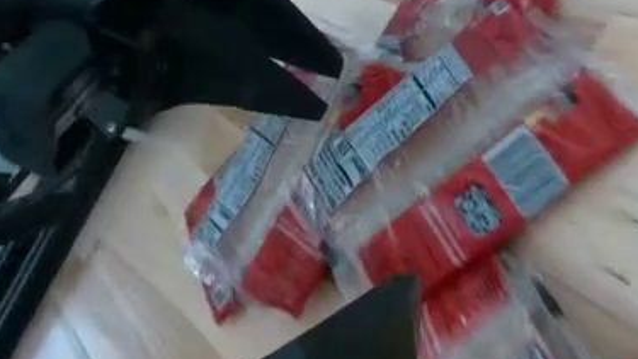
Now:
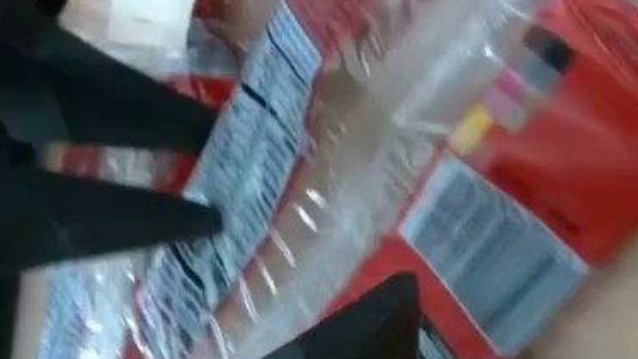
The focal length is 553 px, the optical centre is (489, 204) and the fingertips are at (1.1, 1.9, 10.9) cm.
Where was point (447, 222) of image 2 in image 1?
[510, 154]
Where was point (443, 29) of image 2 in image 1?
[531, 76]
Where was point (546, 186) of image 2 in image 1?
[559, 147]
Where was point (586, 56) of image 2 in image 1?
[584, 101]
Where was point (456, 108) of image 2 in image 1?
[530, 109]
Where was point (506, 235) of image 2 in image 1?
[537, 163]
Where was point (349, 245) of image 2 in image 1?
[453, 160]
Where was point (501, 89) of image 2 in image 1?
[550, 105]
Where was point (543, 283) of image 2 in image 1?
[548, 185]
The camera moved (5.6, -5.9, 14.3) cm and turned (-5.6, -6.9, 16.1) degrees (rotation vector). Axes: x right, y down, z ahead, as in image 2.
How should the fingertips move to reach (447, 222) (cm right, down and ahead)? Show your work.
Match in image 1: (510, 154)
Lens distortion: small
With the camera's turn undone = (510, 154) rotated by (5.6, 6.9, -16.1) degrees = (554, 85)
Disparity in y = 85 - 222 = -137 px
Pixels from centre = 85 - 204 = -119 px
Depth = (focal length * move down - pixels from centre * move ahead) / disparity = (553 * (-5.9) - (-119) * 14.3) / (-137) = (-3262.7 - (-1701.7)) / (-137) = -1561 / (-137) = 11.4 cm
Right of the camera = (x - centre x) * depth / focal length = (447 - 489) * 11.4 / 553 = -0.9 cm
Down from the camera = (y - centre y) * depth / focal length = (222 - 204) * 11.4 / 553 = 0.4 cm
Offset = (right, down, depth) - fingertips = (-0.9, 0.4, 11.4) - (1.1, 1.9, 10.9) = (-2.0, -1.5, 0.5) cm
If I closed now, would that point be between the fingertips? maybe
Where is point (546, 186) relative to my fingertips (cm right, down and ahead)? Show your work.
Match in image 1: (559, 147)
Lens distortion: small
With the camera's turn undone = (559, 147) rotated by (5.6, 6.9, -16.1) degrees = (602, 63)
Disparity in y = 63 - 186 = -123 px
Pixels from centre = 63 - 204 = -141 px
Depth = (focal length * move down - pixels from centre * move ahead) / disparity = (553 * (-5.9) - (-141) * 14.3) / (-123) = (-3262.7 - (-2016.3)) / (-123) = -1246.4 / (-123) = 10.1 cm
Right of the camera = (x - centre x) * depth / focal length = (546 - 489) * 10.1 / 553 = 1.0 cm
Down from the camera = (y - centre y) * depth / focal length = (186 - 204) * 10.1 / 553 = -0.3 cm
Offset = (right, down, depth) - fingertips = (1.0, -0.3, 10.1) - (1.1, 1.9, 10.9) = (-0.1, -2.2, -0.8) cm
If I closed now, would that point be between the fingertips? no
